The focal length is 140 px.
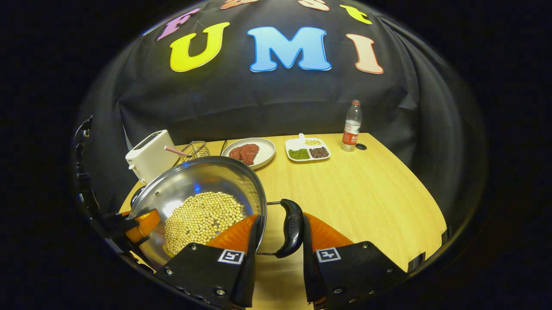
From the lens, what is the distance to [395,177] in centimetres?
34.4

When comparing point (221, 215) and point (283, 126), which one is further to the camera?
point (283, 126)

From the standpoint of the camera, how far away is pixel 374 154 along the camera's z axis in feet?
1.54

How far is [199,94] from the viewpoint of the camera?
50.5cm

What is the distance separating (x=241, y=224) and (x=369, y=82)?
0.76 meters

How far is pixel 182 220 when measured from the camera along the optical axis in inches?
7.49

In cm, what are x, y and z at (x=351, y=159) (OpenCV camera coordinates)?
(27.5, 0.5, 46.0)

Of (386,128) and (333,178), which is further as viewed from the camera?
(386,128)

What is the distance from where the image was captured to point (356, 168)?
41.2 centimetres

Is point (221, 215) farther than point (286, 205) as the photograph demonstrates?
Yes

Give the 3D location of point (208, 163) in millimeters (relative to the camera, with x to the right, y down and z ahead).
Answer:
(-137, 12, 252)

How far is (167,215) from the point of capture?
0.19 meters

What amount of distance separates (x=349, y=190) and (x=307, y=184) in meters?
0.12

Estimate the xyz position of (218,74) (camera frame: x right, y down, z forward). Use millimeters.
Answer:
(-252, -410, 457)

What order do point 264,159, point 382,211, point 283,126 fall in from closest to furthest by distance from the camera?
point 382,211 → point 264,159 → point 283,126

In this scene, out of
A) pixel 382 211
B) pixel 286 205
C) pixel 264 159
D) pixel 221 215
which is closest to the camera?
pixel 286 205

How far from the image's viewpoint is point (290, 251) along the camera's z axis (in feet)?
0.30

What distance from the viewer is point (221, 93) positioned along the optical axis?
0.52 m

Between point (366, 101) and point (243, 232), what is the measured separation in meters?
0.73

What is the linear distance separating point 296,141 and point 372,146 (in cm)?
35.8

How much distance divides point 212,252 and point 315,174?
0.39m

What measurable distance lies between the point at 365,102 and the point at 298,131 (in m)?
0.39

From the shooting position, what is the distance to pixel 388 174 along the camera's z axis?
362 mm
